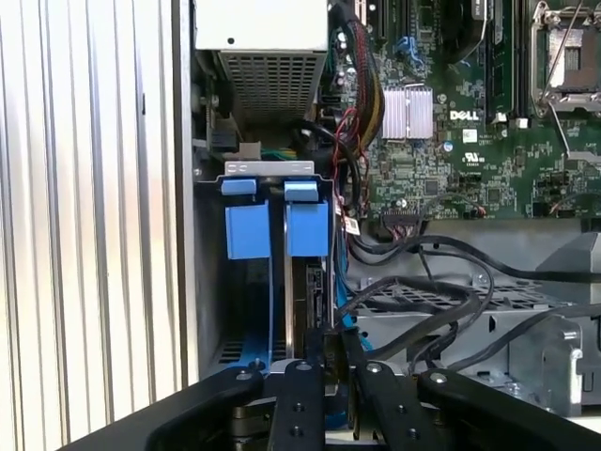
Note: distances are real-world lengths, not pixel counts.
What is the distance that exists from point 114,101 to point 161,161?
65 millimetres

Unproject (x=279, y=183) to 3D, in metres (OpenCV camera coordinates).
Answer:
(-0.011, -0.024, 0.195)

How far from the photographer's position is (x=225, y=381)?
102 mm

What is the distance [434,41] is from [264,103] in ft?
0.590

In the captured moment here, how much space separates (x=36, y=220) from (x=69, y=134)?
0.078 meters

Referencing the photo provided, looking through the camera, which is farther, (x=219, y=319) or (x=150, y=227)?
(x=150, y=227)

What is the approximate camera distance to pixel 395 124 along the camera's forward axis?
0.322 meters

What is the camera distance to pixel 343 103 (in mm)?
322

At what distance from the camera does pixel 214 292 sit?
23.6cm

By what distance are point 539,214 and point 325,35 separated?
0.902 ft

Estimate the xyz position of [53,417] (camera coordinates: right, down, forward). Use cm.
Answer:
(-21.3, 16.2, 31.8)

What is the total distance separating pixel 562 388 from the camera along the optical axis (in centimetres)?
20.3

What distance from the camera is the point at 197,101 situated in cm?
18.5

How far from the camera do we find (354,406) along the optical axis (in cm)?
10.8

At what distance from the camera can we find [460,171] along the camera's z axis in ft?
1.095

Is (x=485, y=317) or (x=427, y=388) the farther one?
(x=485, y=317)

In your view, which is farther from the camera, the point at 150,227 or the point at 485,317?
the point at 150,227
